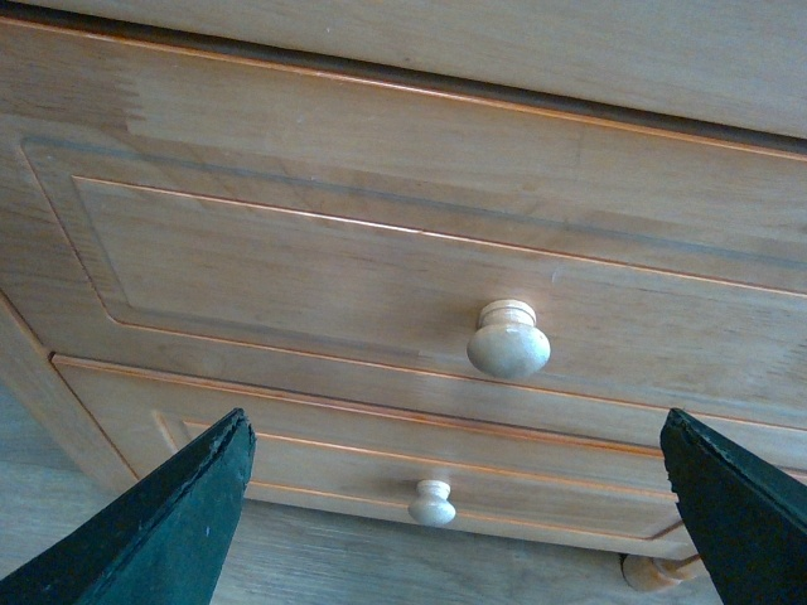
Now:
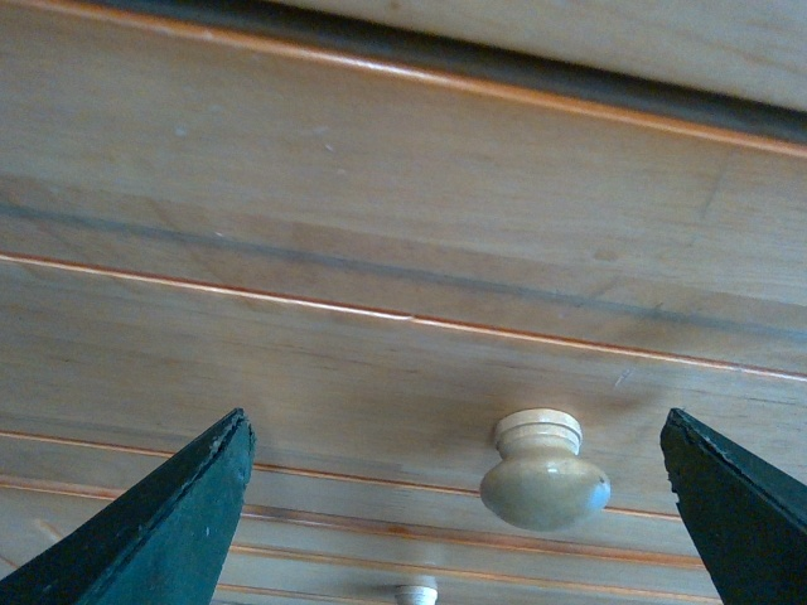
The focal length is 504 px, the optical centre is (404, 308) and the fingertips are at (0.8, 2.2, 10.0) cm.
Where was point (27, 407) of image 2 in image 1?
[173, 305]
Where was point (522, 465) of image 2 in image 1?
[491, 327]
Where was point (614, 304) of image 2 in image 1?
[540, 219]
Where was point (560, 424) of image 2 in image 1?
[519, 308]
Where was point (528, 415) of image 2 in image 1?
[499, 303]
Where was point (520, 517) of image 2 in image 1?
[489, 362]
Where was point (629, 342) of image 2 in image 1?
[556, 247]
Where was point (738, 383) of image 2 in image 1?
[630, 277]
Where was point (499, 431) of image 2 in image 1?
[481, 316]
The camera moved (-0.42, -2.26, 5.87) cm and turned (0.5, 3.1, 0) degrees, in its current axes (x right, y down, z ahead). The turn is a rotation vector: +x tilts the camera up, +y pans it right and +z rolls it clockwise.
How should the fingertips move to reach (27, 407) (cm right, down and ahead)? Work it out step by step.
In image 1: (173, 305)
Lens distortion: small
With the camera's turn undone = (173, 305) rotated by (-0.5, -3.1, 0) degrees = (139, 309)
Disparity in x = 139 − 27 = 112 px
Pixels from centre = 139 − 404 = -265 px
Depth = (focal length × move right − pixels from centre × move ahead) ÷ disparity = (504 × (-0.42) − (-265) × 5.87) ÷ 112 = (-211.68 − (-1555.55)) ÷ 112 = 1343.87 ÷ 112 = 12.0 cm
Right of the camera = (x − centre x) × depth ÷ focal length = (27 − 404) × 12.0 ÷ 504 = -9.0 cm
Down from the camera = (y − centre y) × depth ÷ focal length = (407 − 308) × 12.0 ÷ 504 = 2.4 cm
Offset = (right, down, depth) − fingertips = (-9.0, 2.4, 12.0) − (0.8, 2.2, 10.0) = (-9.8, 0.2, 2.0) cm
Between the fingers? no
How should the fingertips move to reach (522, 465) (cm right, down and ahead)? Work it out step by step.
In image 1: (491, 327)
Lens distortion: small
With the camera's turn undone = (491, 327) rotated by (-0.5, -3.1, 0) degrees = (463, 331)
Disparity in y = 331 − 465 = -134 px
Pixels from centre = 331 − 308 = 23 px
Depth = (focal length × move down − pixels from centre × move ahead) ÷ disparity = (504 × (-2.26) − 23 × 5.87) ÷ (-134) = (-1139.04 − 135.01) ÷ (-134) = -1274.05 ÷ (-134) = 9.5 cm
Right of the camera = (x − centre x) × depth ÷ focal length = (522 − 404) × 9.5 ÷ 504 = 2.2 cm
Down from the camera = (y − centre y) × depth ÷ focal length = (465 − 308) × 9.5 ÷ 504 = 3.0 cm
Offset = (right, down, depth) − fingertips = (2.2, 3.0, 9.5) − (0.8, 2.2, 10.0) = (1.4, 0.8, -0.5) cm
Between the fingers? yes
